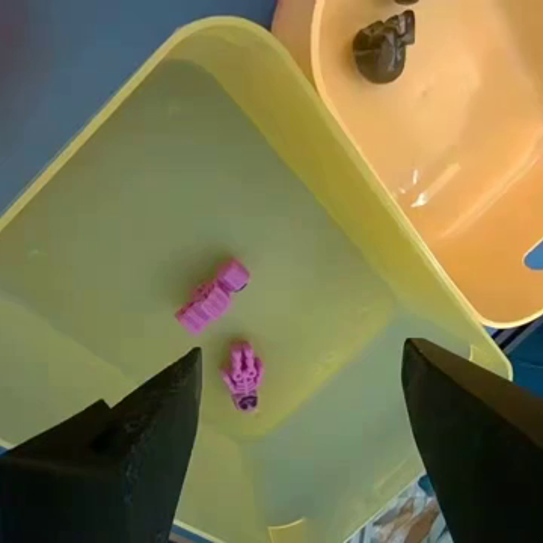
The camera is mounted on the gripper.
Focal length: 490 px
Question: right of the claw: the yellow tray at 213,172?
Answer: no

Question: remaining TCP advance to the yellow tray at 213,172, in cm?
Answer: 9.4 cm ahead.

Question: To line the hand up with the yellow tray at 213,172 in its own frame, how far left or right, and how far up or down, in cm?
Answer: It's 2.3 cm left and 2.9 cm up in the gripper's frame.

